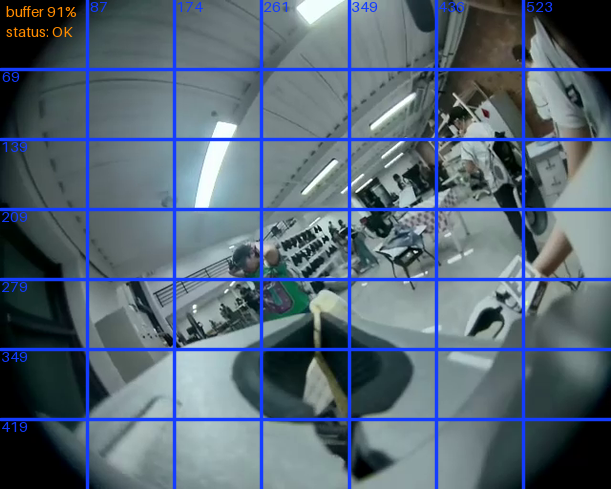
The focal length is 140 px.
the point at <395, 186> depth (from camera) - 4.9 m
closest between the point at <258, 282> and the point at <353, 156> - the point at <258, 282>
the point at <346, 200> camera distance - 5.1 m
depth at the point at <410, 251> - 2.0 m
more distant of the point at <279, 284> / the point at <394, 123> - the point at <394, 123>
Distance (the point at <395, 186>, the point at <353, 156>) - 2.1 m
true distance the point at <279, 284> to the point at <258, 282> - 0.2 m
